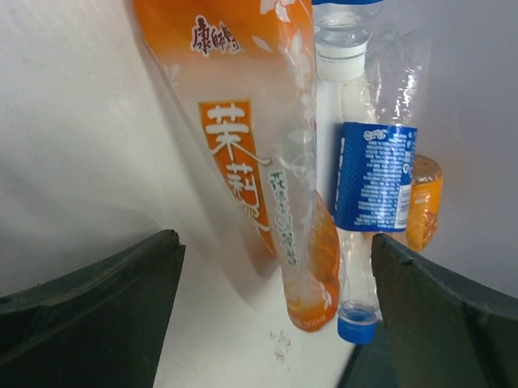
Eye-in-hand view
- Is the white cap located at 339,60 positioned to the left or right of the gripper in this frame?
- Right.
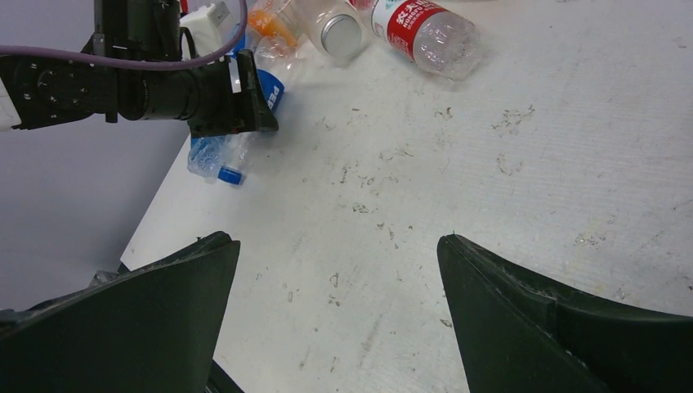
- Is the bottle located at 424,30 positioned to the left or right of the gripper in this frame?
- Right.
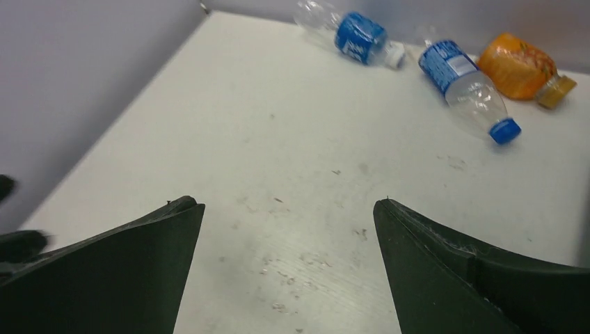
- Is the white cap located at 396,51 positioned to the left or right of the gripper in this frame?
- Right.
